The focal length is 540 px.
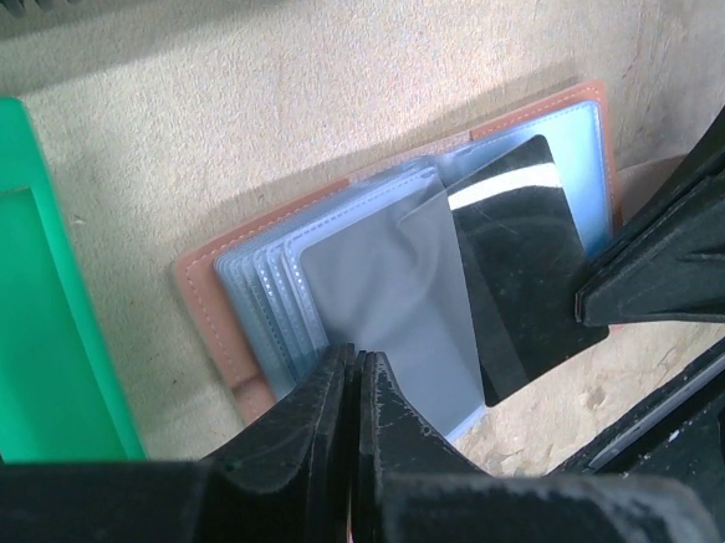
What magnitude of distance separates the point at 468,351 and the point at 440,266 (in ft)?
0.109

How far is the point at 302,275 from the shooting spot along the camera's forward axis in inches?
5.65

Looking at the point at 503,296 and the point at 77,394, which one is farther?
the point at 503,296

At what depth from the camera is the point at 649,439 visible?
0.296 metres

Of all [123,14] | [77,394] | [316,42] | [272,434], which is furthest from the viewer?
[316,42]

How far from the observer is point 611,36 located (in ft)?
0.669

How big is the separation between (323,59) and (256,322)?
7.7cm

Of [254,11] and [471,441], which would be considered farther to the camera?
[471,441]

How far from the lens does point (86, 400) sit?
110 mm

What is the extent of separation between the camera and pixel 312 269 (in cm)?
14.5

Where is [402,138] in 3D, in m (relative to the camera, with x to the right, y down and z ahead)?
(0.013, -0.043, 0.172)

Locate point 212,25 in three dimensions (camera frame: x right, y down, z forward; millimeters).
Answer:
(-38, -63, 138)

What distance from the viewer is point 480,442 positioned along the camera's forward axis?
0.742 ft

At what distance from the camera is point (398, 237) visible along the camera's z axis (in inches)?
6.19

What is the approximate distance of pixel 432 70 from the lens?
0.171 m

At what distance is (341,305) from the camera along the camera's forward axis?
0.151 metres

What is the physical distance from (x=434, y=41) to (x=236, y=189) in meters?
0.079

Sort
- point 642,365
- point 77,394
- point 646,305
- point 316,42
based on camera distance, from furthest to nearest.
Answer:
point 642,365 > point 646,305 > point 316,42 > point 77,394

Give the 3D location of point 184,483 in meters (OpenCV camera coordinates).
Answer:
(-0.011, 0.013, 0.034)

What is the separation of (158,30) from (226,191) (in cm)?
4.3

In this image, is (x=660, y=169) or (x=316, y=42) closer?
(x=316, y=42)

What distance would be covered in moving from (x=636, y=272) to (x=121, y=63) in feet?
0.531

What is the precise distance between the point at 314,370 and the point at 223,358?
50 mm
